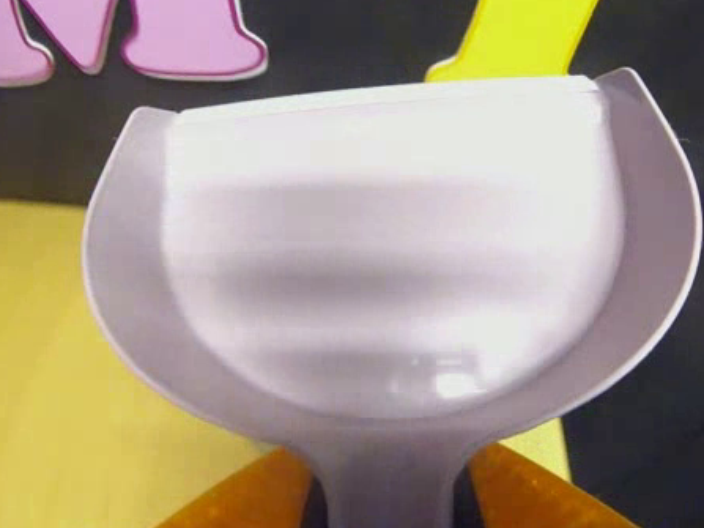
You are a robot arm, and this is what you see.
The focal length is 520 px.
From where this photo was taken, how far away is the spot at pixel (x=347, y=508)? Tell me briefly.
The z-distance from the camera to the spot at pixel (x=347, y=508) is 0.106 meters.
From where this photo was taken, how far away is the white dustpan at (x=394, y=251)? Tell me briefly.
The z-distance from the camera to the white dustpan at (x=394, y=251) is 0.169 meters.
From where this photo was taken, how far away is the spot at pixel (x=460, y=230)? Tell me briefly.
The z-distance from the camera to the spot at pixel (x=460, y=230) is 0.166 meters.
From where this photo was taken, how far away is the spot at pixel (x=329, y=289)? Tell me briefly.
The z-distance from the camera to the spot at pixel (x=329, y=289) is 0.171 meters.
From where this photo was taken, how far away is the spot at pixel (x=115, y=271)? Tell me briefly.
The z-distance from the camera to the spot at pixel (x=115, y=271) is 0.158 meters.
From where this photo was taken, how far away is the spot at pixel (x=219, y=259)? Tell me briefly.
The z-distance from the camera to the spot at pixel (x=219, y=259) is 0.180 meters.
